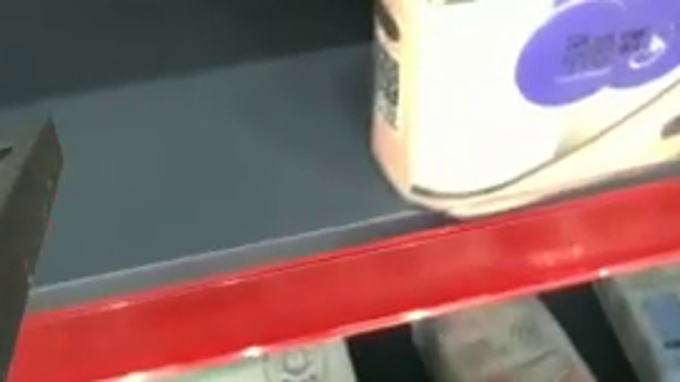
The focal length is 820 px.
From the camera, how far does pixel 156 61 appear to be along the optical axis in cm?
44.8

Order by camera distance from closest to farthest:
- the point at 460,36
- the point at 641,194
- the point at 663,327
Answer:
the point at 460,36 → the point at 641,194 → the point at 663,327

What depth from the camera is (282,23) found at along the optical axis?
1.551ft

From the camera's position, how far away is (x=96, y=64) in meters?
0.447

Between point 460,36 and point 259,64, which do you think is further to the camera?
point 259,64

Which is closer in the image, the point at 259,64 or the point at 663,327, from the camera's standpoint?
the point at 259,64

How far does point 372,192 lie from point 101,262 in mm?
121

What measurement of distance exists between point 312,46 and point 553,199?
16.8cm

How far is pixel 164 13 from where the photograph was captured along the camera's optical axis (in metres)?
0.483

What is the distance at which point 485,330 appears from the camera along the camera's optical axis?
747mm

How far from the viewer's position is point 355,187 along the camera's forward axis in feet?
1.227

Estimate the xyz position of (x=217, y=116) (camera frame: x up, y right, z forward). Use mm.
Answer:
(37, -61, 412)

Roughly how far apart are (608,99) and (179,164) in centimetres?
19.3

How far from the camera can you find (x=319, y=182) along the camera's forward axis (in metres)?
0.377

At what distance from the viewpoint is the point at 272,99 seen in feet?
1.386

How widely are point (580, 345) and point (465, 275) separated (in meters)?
0.462

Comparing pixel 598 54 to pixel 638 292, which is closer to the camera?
pixel 598 54

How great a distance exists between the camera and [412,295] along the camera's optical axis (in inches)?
14.14

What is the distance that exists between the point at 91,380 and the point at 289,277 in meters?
0.093

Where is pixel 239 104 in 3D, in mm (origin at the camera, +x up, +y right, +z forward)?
(44, -51, 419)

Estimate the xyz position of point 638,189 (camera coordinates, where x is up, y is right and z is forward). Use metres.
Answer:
(0.001, 0.131, 0.362)

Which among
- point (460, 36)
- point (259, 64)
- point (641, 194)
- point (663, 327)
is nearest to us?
point (460, 36)

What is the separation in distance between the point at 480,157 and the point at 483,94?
1.24 inches
